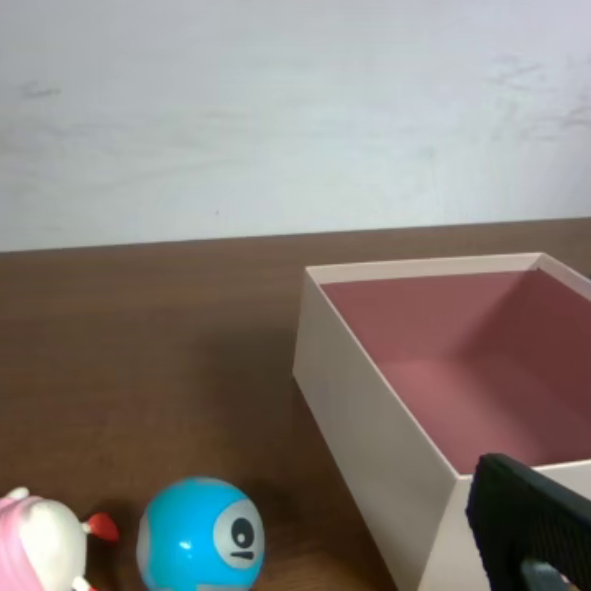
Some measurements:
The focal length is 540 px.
the blue ball offset left or right of the jaws	0.3 inches to the left
forward gap from the gripper tips along the approach axis to the blue ball	3.3 inches
